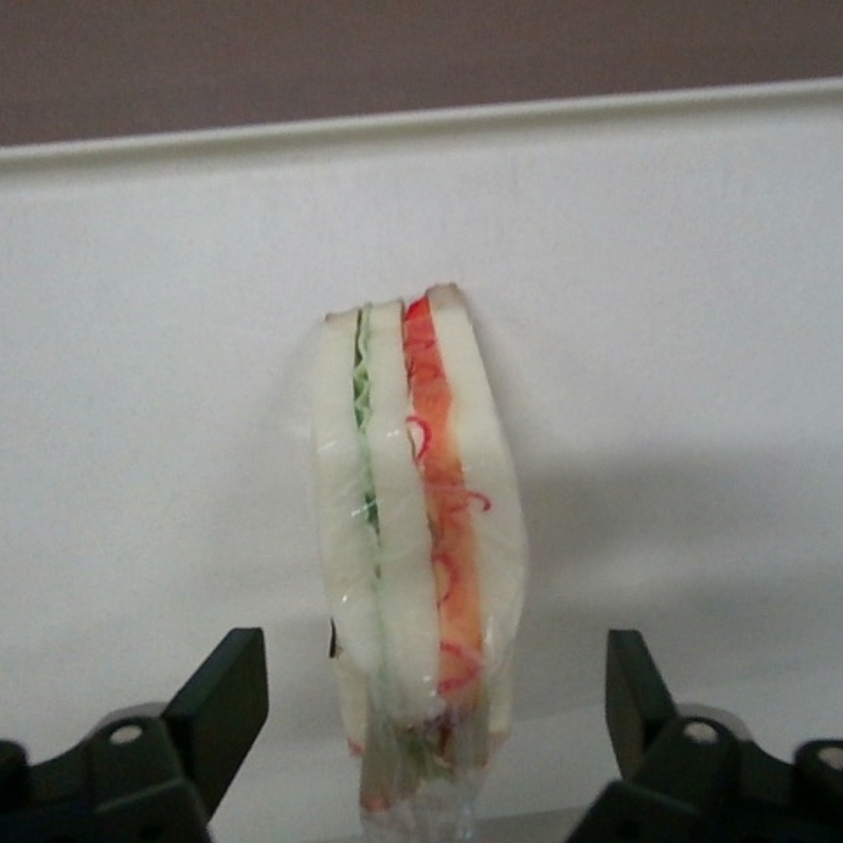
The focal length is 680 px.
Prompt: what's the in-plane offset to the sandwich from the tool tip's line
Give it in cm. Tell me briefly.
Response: Shift 0.5 centimetres left and 2.6 centimetres up.

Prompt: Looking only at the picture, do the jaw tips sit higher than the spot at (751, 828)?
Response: Yes.

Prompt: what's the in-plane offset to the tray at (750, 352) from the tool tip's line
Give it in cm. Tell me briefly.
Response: Shift 10.3 centimetres right and 6.6 centimetres up.

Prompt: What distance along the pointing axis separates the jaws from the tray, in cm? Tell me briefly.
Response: About 8.6 centimetres, forward only.

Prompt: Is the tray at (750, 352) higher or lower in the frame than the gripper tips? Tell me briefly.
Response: The tray at (750, 352) is higher in the frame.

